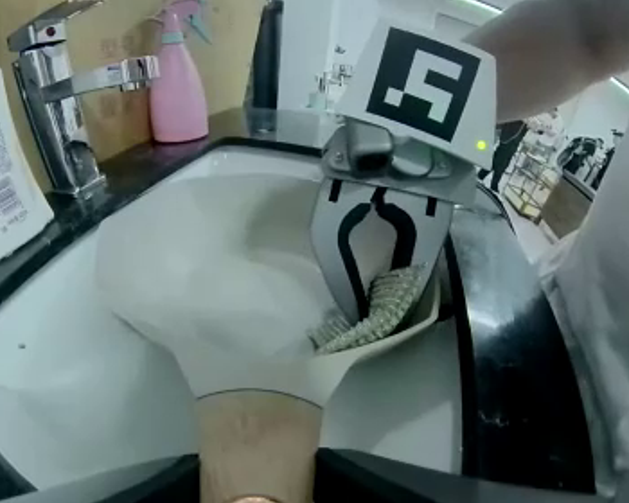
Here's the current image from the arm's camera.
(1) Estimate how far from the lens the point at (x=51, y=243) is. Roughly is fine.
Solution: The point at (x=51, y=243) sits about 6 inches away.
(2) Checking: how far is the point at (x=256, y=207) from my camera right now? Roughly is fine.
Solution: Approximately 14 inches.
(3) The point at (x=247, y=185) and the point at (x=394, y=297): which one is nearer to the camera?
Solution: The point at (x=394, y=297) is closer to the camera.
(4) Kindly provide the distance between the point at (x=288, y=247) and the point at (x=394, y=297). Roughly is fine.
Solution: Close to 8 inches.
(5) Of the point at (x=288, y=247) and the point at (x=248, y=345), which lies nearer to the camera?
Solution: The point at (x=248, y=345) is closer.
